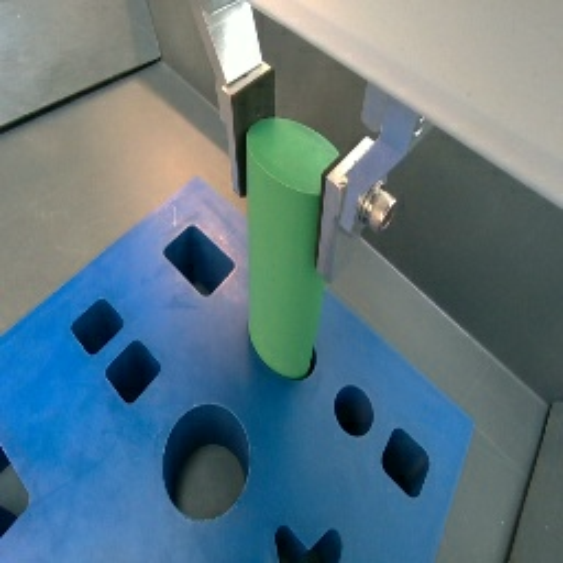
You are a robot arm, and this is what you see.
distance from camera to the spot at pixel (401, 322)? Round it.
0.29m or so.
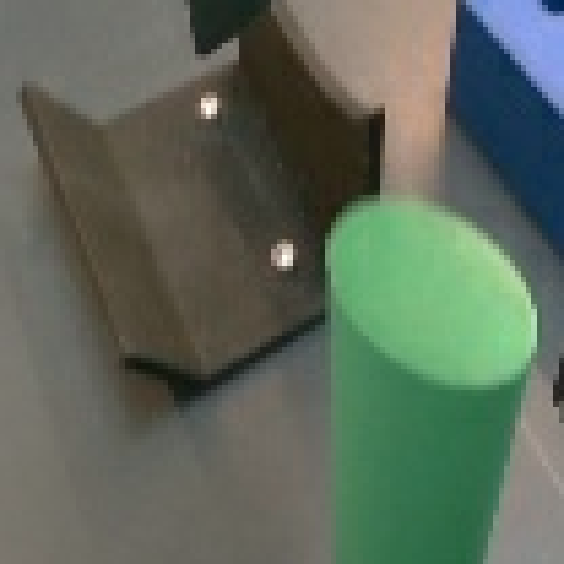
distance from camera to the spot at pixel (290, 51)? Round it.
0.34m or so.
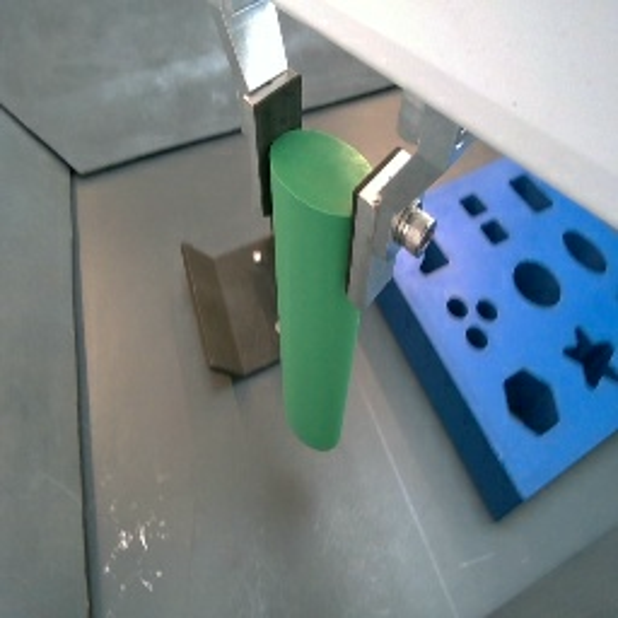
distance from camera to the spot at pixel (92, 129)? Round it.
0.49m or so.
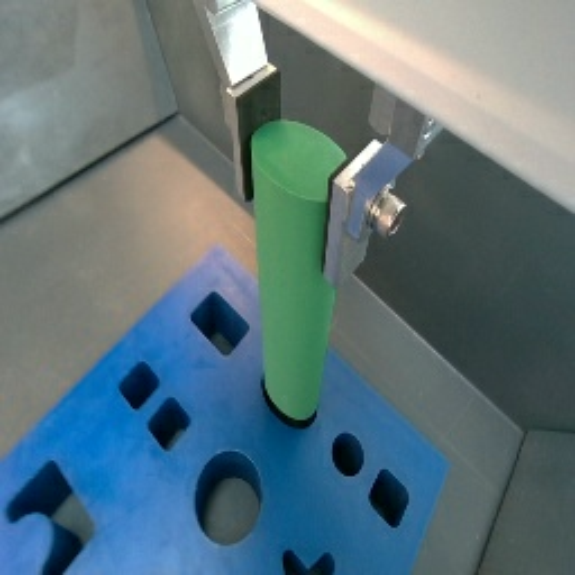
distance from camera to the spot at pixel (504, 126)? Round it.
0.06m or so.
